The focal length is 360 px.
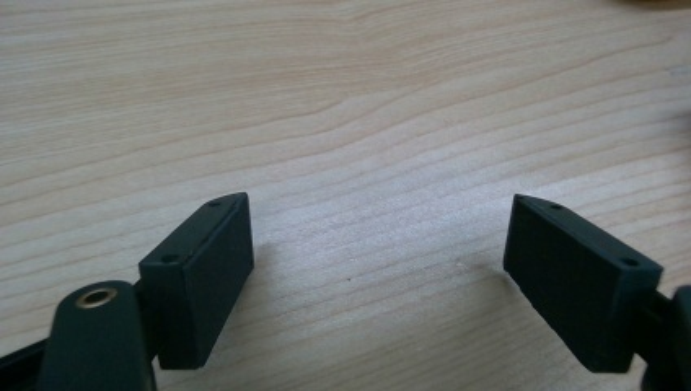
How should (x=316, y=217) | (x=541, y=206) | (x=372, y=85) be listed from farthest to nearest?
(x=372, y=85)
(x=316, y=217)
(x=541, y=206)

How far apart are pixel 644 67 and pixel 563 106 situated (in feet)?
0.160

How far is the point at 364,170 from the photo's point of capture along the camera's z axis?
12.4 cm

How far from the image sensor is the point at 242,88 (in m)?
0.141

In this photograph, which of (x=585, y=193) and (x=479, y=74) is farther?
(x=479, y=74)

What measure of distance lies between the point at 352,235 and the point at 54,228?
3.72 inches

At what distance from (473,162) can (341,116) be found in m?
0.051

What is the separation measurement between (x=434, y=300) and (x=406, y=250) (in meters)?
0.017

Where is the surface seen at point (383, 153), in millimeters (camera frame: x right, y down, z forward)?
(14, -15, 127)

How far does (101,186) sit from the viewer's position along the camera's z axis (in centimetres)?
11.8

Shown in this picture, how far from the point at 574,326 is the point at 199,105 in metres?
0.136

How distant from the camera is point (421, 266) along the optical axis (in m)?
0.108

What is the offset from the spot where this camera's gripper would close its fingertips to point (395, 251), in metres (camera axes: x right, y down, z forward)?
(0.006, 0.010, -0.003)

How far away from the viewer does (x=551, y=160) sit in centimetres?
12.8

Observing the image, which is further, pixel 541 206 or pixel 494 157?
pixel 494 157

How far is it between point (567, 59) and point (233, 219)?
157 millimetres

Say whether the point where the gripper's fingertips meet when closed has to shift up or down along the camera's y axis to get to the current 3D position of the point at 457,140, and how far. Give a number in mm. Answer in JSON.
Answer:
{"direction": "up", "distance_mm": 28}

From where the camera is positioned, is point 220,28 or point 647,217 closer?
point 647,217

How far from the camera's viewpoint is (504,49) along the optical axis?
156 mm

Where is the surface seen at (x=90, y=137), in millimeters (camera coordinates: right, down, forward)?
(-93, -21, 128)

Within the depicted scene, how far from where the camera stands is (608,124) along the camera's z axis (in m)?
0.137

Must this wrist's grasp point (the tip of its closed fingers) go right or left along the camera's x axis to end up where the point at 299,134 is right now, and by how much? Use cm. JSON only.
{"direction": "left", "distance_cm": 2.7}

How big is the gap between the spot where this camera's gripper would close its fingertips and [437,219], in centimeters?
2.0

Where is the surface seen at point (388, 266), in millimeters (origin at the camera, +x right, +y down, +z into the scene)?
(13, 21, 108)

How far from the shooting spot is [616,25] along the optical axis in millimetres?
166

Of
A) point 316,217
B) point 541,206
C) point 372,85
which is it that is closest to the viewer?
point 541,206

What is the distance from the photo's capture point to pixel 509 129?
0.134m
